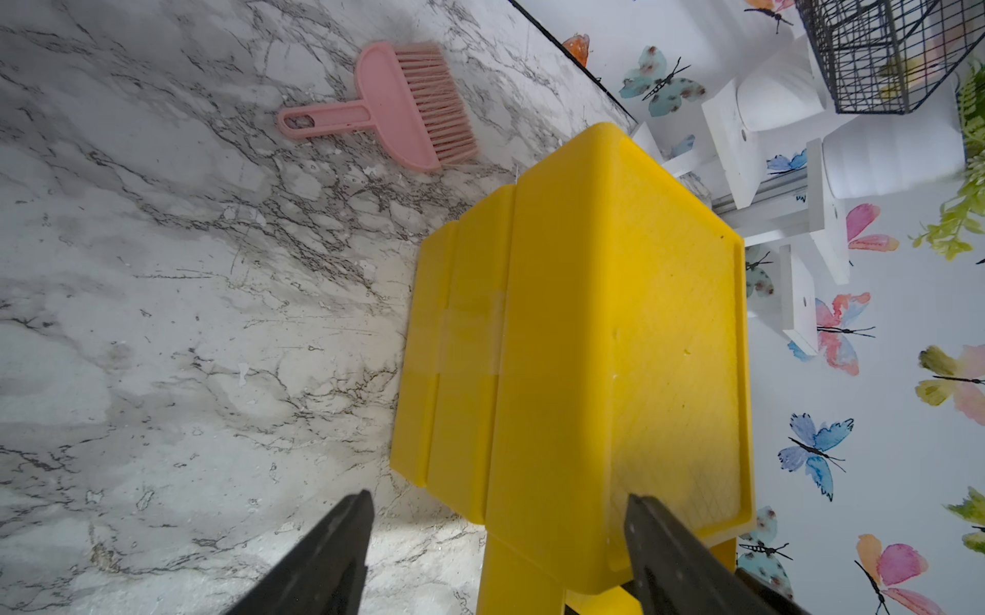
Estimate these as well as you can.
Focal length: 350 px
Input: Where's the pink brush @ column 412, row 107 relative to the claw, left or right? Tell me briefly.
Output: Hmm, left.
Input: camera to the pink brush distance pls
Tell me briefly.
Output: That's 0.346m.
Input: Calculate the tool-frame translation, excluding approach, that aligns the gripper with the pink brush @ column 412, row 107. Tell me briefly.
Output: Move the gripper 0.085m to the left and 0.104m up.
